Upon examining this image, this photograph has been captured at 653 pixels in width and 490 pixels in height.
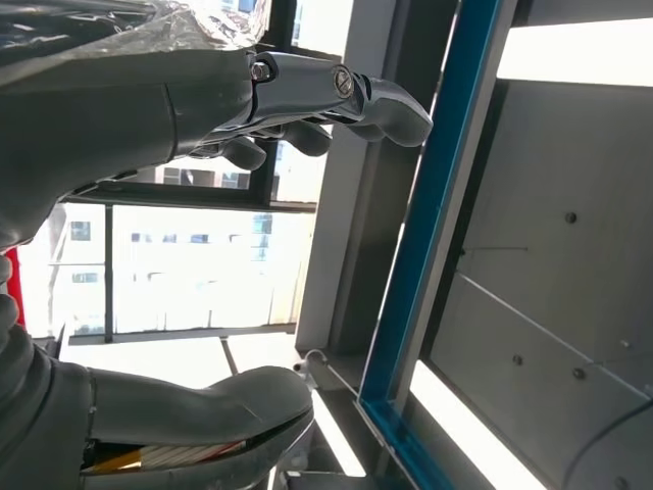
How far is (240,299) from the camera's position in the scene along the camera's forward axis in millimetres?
3959

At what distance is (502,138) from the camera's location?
2.43m

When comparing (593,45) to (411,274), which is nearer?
(593,45)

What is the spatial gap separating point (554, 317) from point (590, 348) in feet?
0.67

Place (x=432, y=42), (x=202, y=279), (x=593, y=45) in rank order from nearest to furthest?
(x=593, y=45) < (x=432, y=42) < (x=202, y=279)

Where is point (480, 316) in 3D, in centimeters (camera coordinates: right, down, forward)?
(88.2, 41.4, 257.5)

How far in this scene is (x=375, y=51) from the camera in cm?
273.0

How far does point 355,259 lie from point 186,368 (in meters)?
1.52

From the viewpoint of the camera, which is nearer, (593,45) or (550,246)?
(593,45)

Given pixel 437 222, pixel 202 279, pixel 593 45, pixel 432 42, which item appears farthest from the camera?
pixel 202 279

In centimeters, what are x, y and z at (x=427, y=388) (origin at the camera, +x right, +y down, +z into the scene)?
(43.7, 62.6, 194.1)

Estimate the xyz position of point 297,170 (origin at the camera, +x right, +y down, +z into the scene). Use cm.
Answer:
(-23.6, -59.4, 356.2)

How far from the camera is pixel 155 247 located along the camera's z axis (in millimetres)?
3581

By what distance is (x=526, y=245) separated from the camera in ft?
7.53

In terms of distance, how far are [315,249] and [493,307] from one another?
4.049 feet

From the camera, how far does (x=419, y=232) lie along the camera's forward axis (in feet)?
6.52

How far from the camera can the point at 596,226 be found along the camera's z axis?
199.1 cm

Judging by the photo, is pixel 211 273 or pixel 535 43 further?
pixel 211 273

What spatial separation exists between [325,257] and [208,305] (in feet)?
4.38

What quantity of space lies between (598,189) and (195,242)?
2.86m

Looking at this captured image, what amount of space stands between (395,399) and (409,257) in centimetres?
79.8

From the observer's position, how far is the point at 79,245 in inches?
134.23

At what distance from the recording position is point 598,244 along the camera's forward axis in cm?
198.4
